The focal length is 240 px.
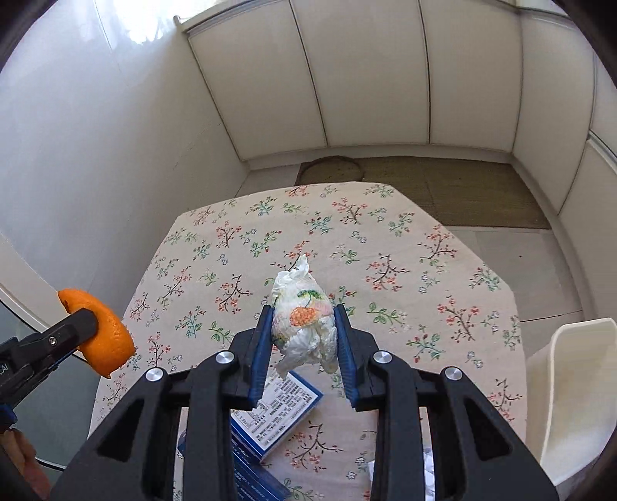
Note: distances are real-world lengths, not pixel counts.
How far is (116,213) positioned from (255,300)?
1.518 feet

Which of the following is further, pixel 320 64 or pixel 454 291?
pixel 320 64

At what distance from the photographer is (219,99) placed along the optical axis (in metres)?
0.76

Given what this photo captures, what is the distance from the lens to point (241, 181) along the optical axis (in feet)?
3.38

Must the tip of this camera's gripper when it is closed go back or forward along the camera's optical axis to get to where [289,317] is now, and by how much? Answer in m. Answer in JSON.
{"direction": "back", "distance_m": 0.025}

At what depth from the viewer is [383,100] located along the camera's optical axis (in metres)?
0.67

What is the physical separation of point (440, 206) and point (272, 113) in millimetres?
693

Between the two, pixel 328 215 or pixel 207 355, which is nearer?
pixel 207 355

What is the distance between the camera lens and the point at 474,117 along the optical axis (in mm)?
606

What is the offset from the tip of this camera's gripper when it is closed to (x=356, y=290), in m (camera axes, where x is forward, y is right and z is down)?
(0.148, 0.061, 0.006)

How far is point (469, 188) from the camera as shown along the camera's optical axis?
687 millimetres

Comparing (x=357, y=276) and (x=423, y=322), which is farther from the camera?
(x=357, y=276)

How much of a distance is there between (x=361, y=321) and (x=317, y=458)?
0.16 meters

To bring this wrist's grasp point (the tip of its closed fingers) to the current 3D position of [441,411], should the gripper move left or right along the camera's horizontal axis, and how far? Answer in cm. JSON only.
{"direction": "right", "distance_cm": 4.3}

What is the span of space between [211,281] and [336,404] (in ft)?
0.79

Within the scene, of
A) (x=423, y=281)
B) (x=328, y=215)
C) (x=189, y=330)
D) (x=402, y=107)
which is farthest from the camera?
(x=402, y=107)

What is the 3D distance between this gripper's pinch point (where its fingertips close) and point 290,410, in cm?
13.2

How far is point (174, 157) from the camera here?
2.076 ft

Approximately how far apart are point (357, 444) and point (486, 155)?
1.09 metres

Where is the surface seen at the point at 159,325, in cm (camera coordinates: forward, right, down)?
(31.5, -22.9, 11.2)

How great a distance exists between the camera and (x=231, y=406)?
0.214 ft

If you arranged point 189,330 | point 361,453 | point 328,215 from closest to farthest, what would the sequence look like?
point 361,453 → point 189,330 → point 328,215

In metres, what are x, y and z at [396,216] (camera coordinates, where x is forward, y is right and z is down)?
(0.336, 0.138, -0.058)

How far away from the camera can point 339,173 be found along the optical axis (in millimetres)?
889

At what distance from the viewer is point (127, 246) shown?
492 millimetres

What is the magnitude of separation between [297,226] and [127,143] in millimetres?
533

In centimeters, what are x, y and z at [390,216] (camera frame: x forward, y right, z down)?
(33.6, 13.0, -5.8)
